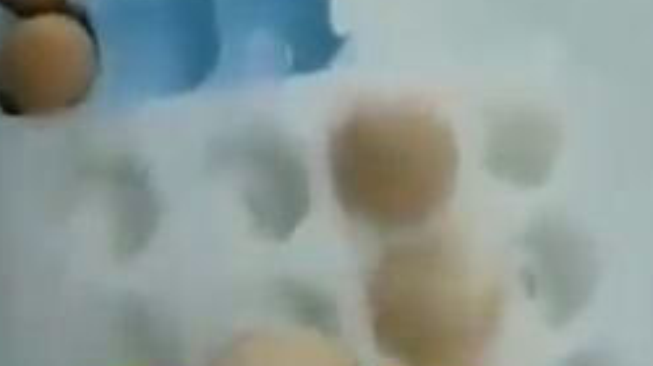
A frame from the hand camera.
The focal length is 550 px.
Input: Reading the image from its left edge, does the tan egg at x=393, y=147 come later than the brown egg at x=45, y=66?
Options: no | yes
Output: yes
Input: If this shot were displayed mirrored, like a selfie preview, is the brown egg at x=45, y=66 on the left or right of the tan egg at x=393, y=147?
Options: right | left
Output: right
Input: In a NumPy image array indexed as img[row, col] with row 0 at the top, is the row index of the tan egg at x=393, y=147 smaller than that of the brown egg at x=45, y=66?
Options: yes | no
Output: no
